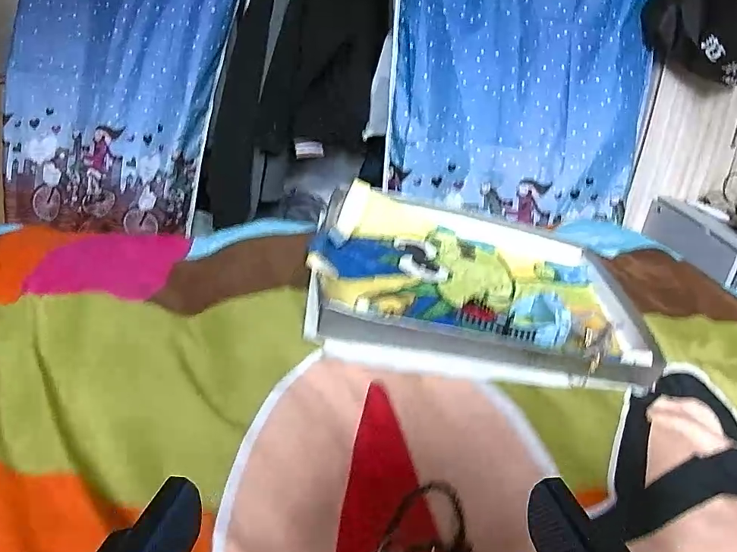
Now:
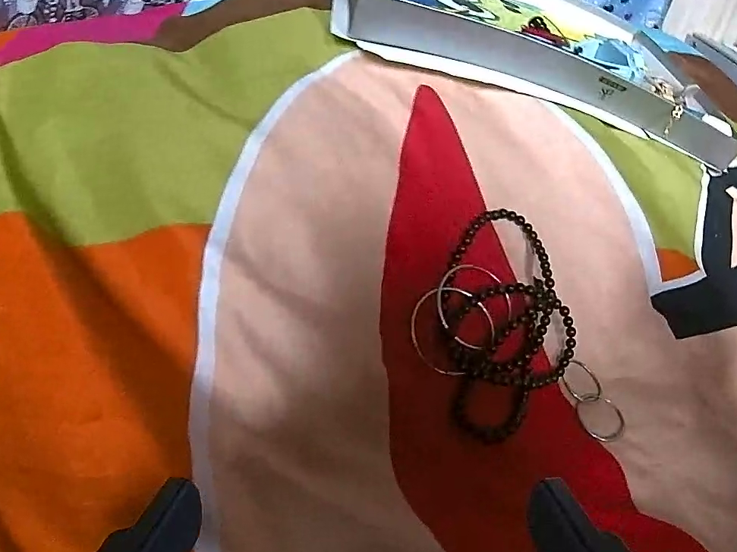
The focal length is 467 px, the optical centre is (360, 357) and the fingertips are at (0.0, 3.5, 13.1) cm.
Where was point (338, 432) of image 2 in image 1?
out of view
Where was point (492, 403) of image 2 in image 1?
out of view
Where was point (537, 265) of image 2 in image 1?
[457, 525]
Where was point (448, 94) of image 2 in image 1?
[393, 387]
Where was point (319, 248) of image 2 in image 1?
[291, 529]
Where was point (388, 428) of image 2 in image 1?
out of view
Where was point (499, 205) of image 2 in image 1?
[430, 479]
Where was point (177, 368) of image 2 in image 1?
out of view
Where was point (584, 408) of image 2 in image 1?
out of view
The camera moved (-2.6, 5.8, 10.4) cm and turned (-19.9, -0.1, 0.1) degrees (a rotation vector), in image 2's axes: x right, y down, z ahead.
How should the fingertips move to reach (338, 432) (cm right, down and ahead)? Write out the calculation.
Match in image 1: out of view, so can't triangulate
Depth ~ 18.5 cm
Right of the camera = (x - centre x) * depth / focal length = (338 - 360) * 18.5 / 467 = -0.9 cm
Down from the camera = (y - centre y) * depth / focal length = (432 - 357) * 18.5 / 467 = 3.0 cm
From the fingertips = (right, down, depth) - fingertips = (-0.9, 3.0, 18.5) - (0.0, 3.5, 13.1) = (-0.9, -0.5, 5.4) cm
Would closing now pinch that exact spot? no
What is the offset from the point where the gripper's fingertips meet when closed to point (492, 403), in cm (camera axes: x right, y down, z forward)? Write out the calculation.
Match in image 1: out of view, so can't triangulate
Depth ~ 21.4 cm
Right of the camera ~ 6.3 cm
Down from the camera ~ 2.2 cm
From the fingertips = (right, down, depth) - fingertips = (6.3, 2.2, 21.4) - (0.0, 3.5, 13.1) = (6.3, -1.3, 8.3) cm
Would closing now pinch that exact spot? no
